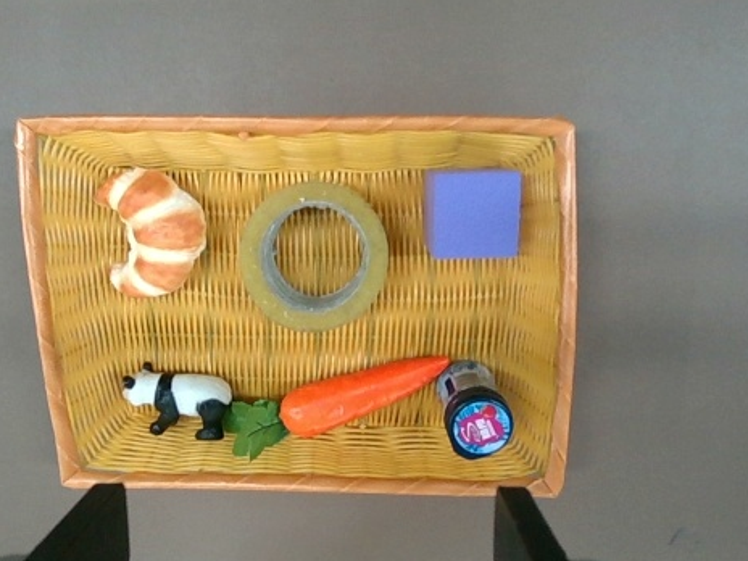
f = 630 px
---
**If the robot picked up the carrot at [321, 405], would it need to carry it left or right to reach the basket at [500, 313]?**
right

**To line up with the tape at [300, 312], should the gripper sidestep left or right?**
left

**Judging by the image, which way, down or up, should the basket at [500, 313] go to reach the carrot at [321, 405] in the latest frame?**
down

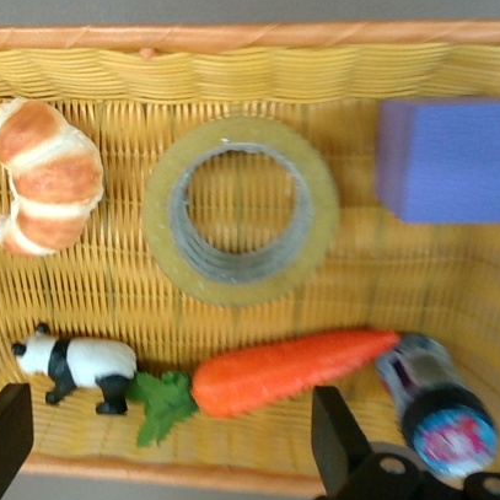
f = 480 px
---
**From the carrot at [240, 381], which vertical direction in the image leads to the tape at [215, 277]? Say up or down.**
up

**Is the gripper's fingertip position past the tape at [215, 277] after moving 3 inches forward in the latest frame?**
no

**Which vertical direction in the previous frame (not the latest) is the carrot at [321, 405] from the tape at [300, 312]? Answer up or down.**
down

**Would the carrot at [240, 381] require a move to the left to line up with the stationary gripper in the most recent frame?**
yes

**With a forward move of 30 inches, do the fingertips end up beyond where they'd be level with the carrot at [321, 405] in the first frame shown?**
yes

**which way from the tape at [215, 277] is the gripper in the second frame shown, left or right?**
left

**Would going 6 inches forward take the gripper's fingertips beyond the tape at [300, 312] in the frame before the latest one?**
no

